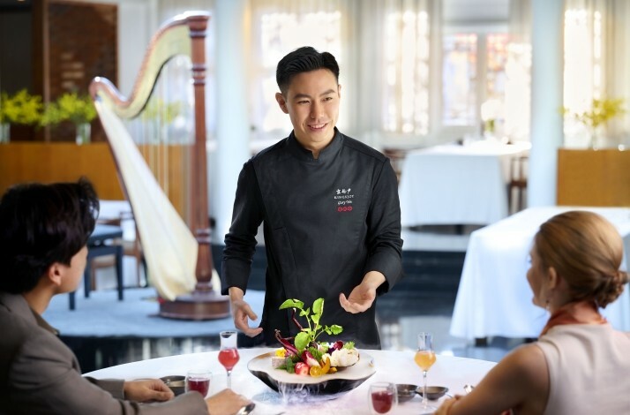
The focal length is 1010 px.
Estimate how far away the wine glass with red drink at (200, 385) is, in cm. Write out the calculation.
Edge pixels: (204, 370), (204, 397)
Actual size ~ 5.7 cm
Size in pixels = 397 - 370 = 27 px
Distance = focal length * actual size / size in pixels = 1010 * 5.7 / 27 = 213.2 cm
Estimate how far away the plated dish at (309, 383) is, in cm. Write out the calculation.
Edge pixels: (247, 368), (375, 371)
Actual size ~ 27.9 cm
Size in pixels = sqrt((375 - 247)**2 + (371 - 368)**2) = 128 px
Distance = focal length * actual size / size in pixels = 1010 * 27.9 / 128 = 220.1 cm
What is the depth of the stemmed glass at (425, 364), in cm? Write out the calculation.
Edge pixels: (425, 332), (425, 407)
Actual size ~ 17.1 cm
Size in pixels = 407 - 332 = 75 px
Distance = focal length * actual size / size in pixels = 1010 * 17.1 / 75 = 230.3 cm
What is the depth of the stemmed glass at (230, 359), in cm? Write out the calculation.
Edge pixels: (229, 331), (229, 388)
Actual size ~ 13.1 cm
Size in pixels = 388 - 331 = 57 px
Distance = focal length * actual size / size in pixels = 1010 * 13.1 / 57 = 232.1 cm
